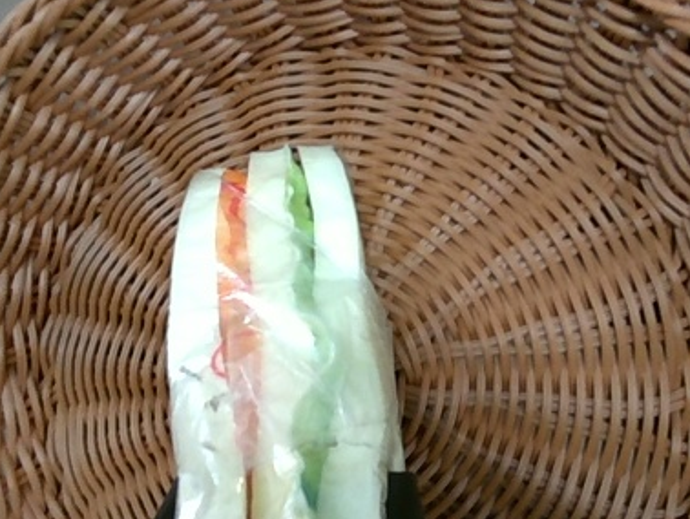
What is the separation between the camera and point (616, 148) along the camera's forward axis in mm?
214

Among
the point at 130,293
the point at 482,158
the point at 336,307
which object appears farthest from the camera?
the point at 130,293

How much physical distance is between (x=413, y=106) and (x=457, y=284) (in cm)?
5.9

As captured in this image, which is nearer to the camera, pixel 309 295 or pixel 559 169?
pixel 309 295

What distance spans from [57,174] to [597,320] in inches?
7.30

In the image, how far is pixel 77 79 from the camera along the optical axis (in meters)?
0.230

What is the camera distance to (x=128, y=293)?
0.247 m

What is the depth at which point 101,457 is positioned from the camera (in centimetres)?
24.9

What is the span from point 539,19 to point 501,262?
7.3 cm

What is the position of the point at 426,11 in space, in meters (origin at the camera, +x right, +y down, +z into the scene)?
(0.025, -0.077, 0.218)

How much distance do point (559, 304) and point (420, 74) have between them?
8.6 centimetres

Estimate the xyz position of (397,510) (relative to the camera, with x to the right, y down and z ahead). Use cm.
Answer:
(1.0, 4.9, 13.8)

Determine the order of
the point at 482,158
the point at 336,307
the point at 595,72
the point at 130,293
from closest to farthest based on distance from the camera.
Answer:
the point at 336,307
the point at 595,72
the point at 482,158
the point at 130,293

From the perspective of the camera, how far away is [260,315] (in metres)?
0.163

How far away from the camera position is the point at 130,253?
0.248 m

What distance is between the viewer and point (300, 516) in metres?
0.133

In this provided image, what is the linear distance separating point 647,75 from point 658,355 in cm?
8.1

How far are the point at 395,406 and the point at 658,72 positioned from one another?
0.365 feet

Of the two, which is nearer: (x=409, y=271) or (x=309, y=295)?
(x=309, y=295)

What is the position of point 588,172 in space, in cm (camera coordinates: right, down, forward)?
(7.5, -2.7, 21.8)

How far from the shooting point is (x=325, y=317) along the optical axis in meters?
0.165

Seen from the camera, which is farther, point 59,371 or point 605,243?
point 59,371

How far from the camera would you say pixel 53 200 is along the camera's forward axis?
248 millimetres
